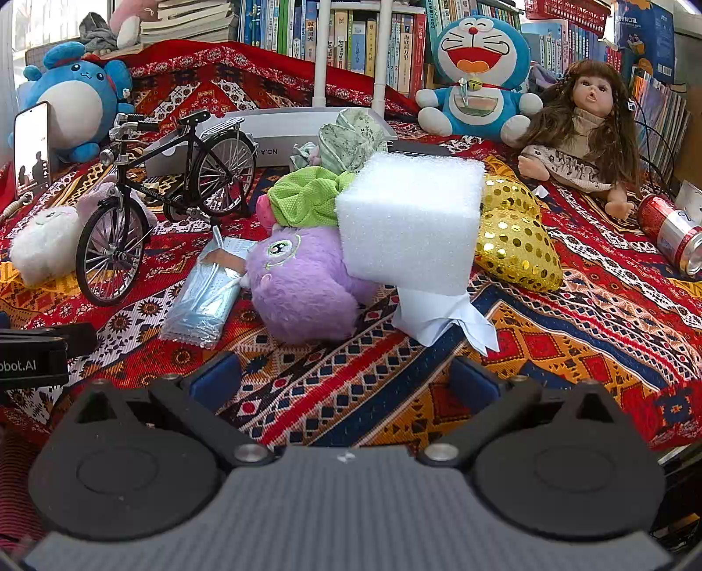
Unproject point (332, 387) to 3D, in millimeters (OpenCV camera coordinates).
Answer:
(-7, 49, 144)

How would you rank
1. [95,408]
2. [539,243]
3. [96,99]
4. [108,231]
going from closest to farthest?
[95,408] < [108,231] < [539,243] < [96,99]

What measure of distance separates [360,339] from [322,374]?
0.093 feet

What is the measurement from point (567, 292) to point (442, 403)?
0.146 meters

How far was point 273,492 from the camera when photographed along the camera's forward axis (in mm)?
45

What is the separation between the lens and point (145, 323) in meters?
0.166

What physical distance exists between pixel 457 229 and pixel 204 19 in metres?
0.606

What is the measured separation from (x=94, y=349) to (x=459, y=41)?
60.7 centimetres

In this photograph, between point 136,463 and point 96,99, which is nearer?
point 136,463

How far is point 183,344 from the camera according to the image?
0.521 ft

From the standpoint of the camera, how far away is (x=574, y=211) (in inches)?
12.69

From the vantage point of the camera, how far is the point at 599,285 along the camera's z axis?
215 mm

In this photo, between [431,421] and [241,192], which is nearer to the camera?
[431,421]

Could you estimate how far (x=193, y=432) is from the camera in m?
0.061

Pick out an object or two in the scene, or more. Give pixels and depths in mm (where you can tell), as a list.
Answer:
- bicycle [162, 193]
- foam block [407, 223]: 132 mm
- purple plush [302, 281]: 155 mm

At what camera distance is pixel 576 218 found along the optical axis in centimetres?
30.8

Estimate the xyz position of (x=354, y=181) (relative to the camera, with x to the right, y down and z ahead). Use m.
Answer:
(0.003, -0.047, 0.149)

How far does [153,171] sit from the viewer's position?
324 mm
